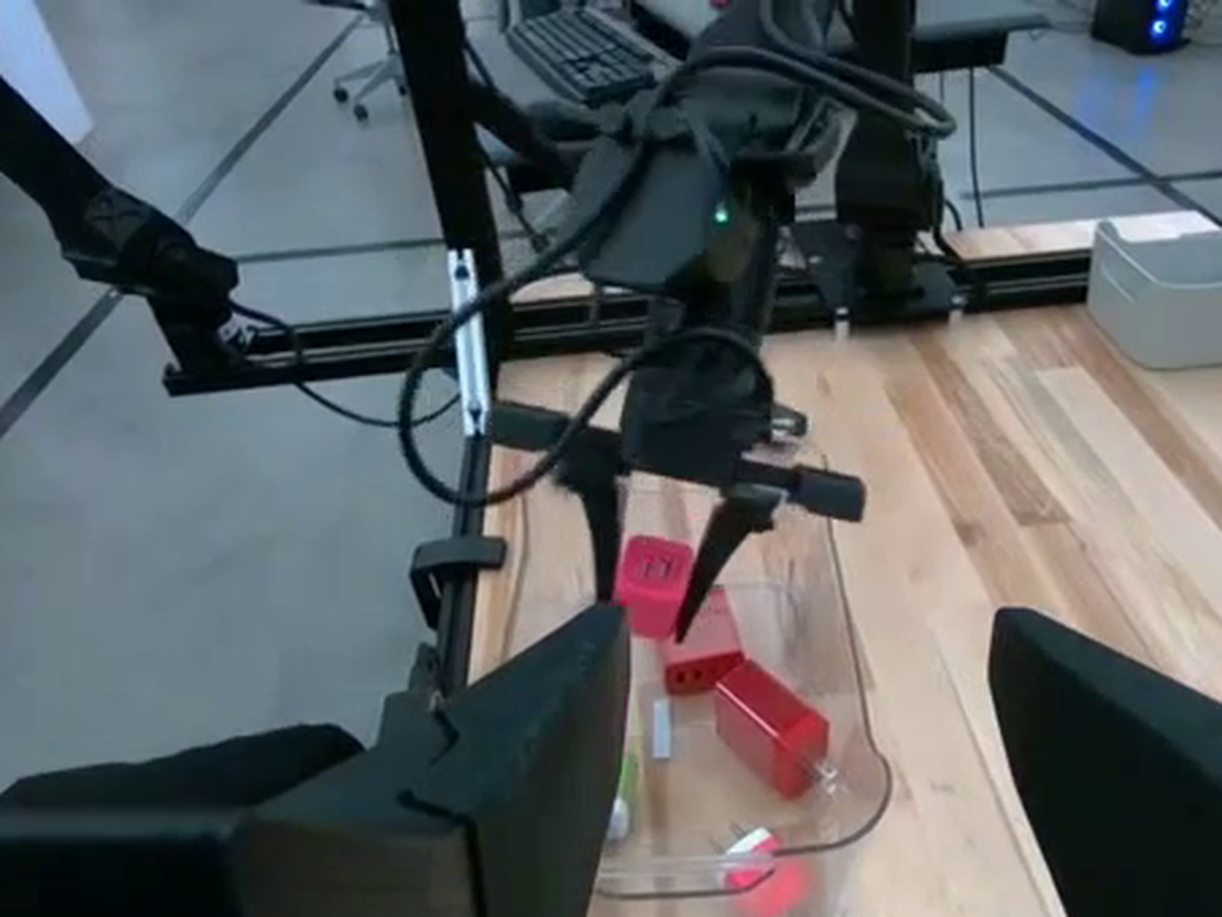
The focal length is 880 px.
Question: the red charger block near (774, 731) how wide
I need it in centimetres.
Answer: Approximately 6.4 centimetres.

